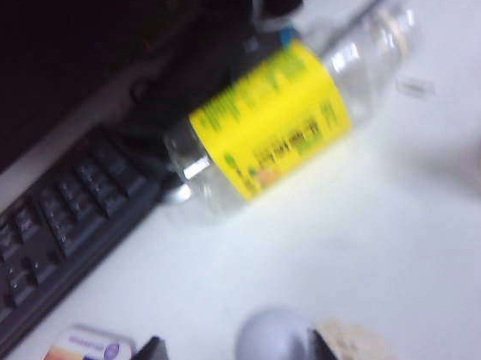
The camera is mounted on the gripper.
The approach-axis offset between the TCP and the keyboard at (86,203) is 18 centimetres.
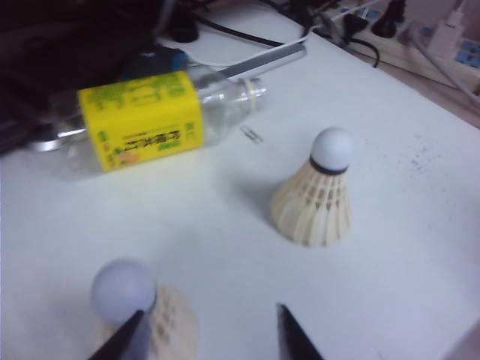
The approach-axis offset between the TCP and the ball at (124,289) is 4 centimetres.
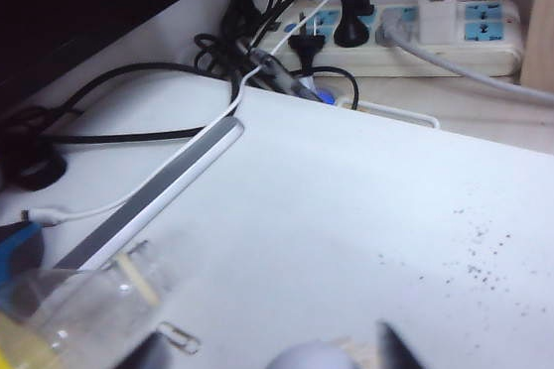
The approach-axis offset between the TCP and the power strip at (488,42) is 36 centimetres.
